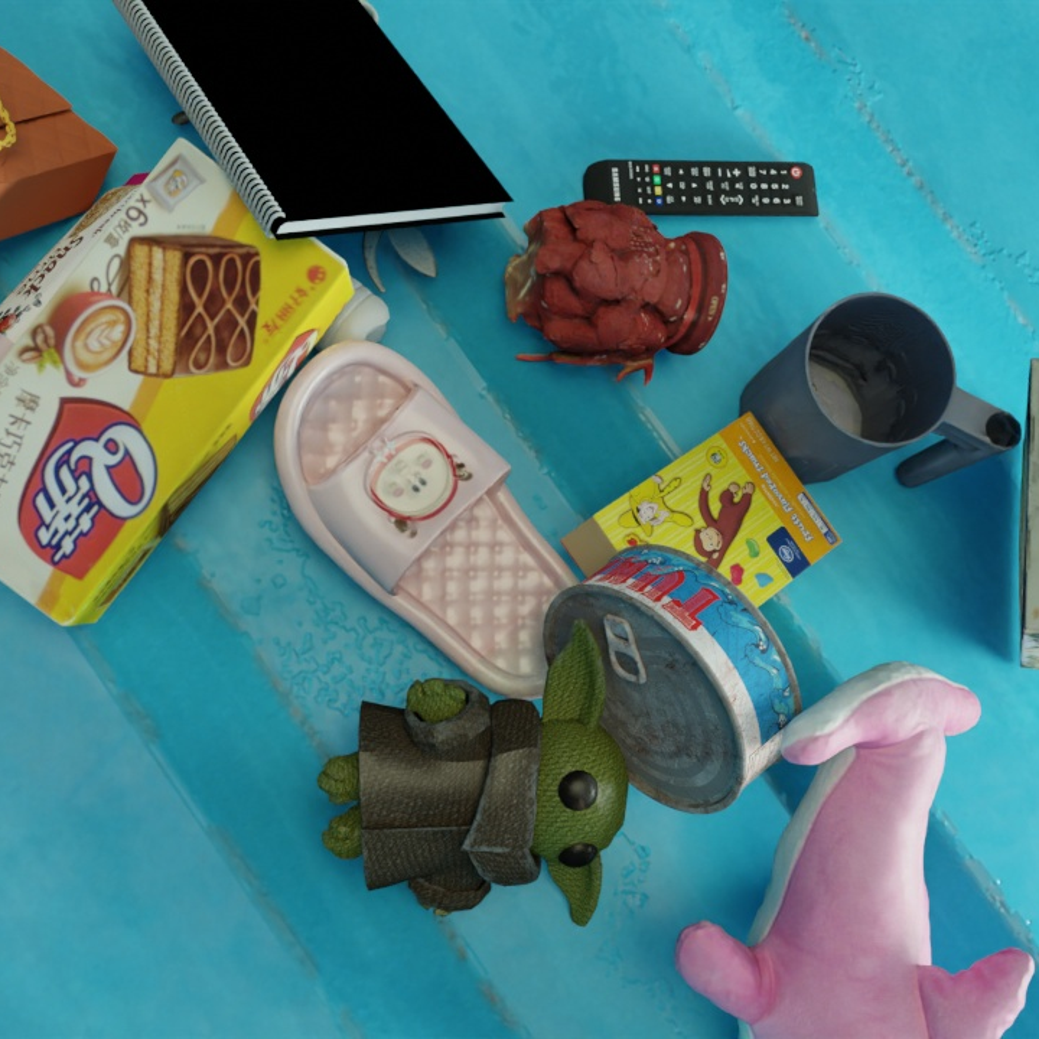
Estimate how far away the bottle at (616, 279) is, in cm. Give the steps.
Opposite edges: (504, 289), (727, 289)
Physical size: about 12.4 cm
Apparent size = 727 - 504 = 223 px
Focal length: about 1320 px
Distance from the camera = focal length * physical size / apparent size = 1320 * 12.4 / 223 = 73.4 cm
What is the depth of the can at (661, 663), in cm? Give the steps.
Opposite edges: (605, 564), (752, 781)
Physical size: about 13.0 cm
Apparent size = sqrt((752 - 605)^2 + (781 - 564)^2) = 262 px
Distance from the camera = focal length * physical size / apparent size = 1320 * 13.0 / 262 = 65.5 cm
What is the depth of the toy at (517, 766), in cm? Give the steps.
Opposite edges: (317, 779), (629, 779)
Physical size: about 15.6 cm
Apparent size = 629 - 317 = 312 px
Distance from the camera = focal length * physical size / apparent size = 1320 * 15.6 / 312 = 66.0 cm
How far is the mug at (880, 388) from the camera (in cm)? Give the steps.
Opposite edges: (832, 305), (973, 465)
Physical size: about 11.8 cm
Apparent size = sqrt((973 - 832)^2 + (465 - 305)^2) = 213 px
Distance from the camera = focal length * physical size / apparent size = 1320 * 11.8 / 213 = 73.1 cm
